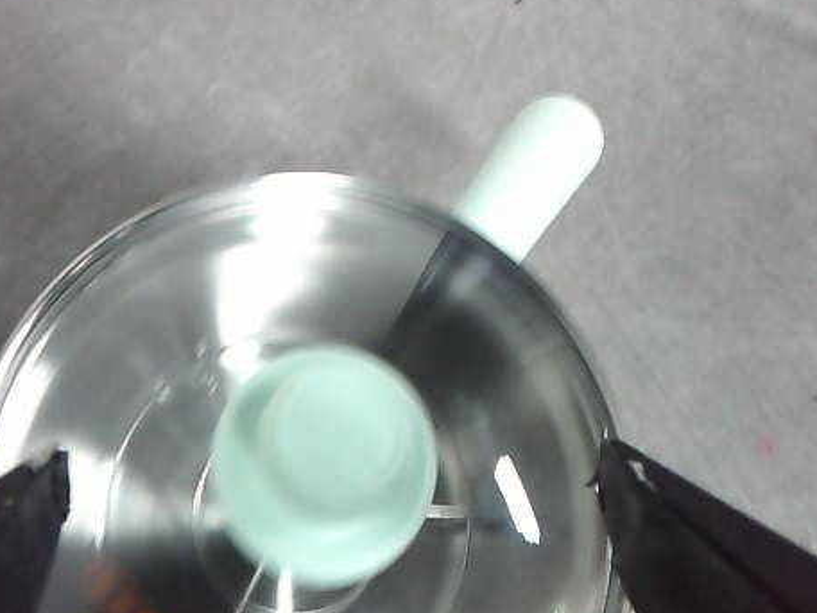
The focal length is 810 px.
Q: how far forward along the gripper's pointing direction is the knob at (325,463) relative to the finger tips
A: 2.8 cm along the approach axis.
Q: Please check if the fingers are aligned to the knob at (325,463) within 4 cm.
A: Yep
